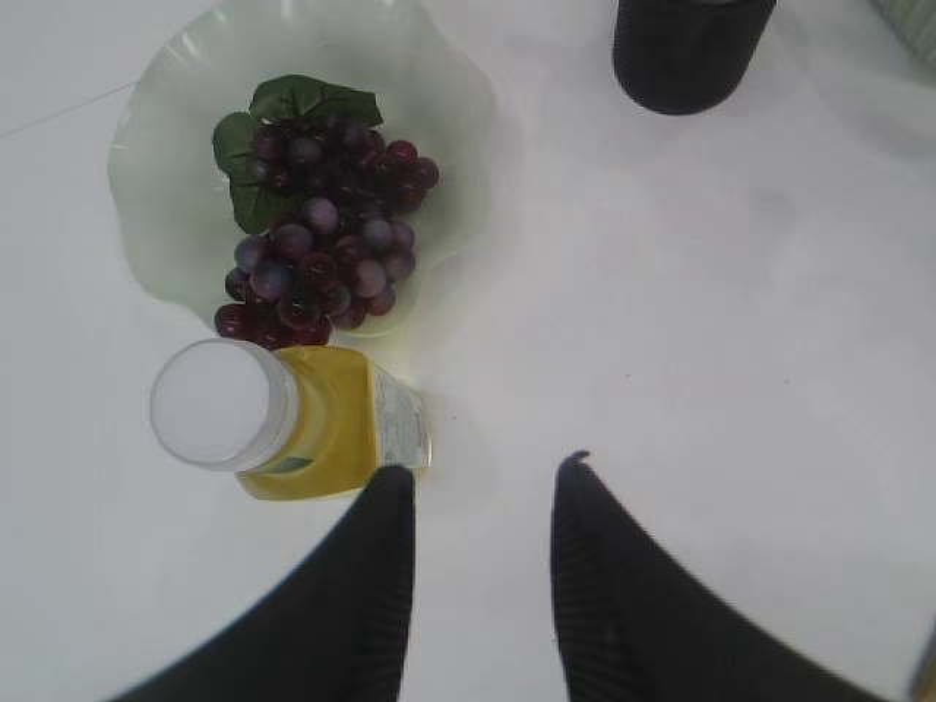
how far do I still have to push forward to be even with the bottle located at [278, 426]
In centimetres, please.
about 9.4 centimetres
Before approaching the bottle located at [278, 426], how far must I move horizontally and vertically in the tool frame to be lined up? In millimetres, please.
left 61 millimetres, down 35 millimetres
